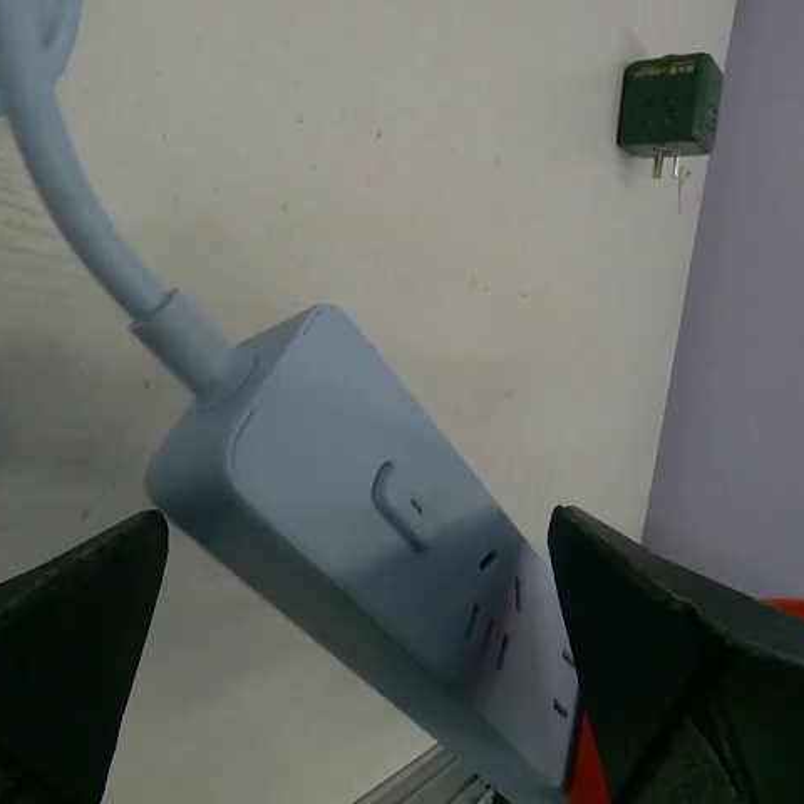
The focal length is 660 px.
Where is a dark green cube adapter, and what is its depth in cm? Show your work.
Location: (672, 92)
Edge pixels: (620, 107), (718, 120)
Size in the image = √((718 − 620)² + (120 − 107)²) = 99 px
Physical size ≈ 6.9 cm
Distance from the camera = focal length × physical size / size in the image = 660 × 6.9 / 99 = 46.0 cm
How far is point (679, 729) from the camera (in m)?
0.08
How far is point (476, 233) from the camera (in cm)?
33.2
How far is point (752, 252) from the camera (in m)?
0.72
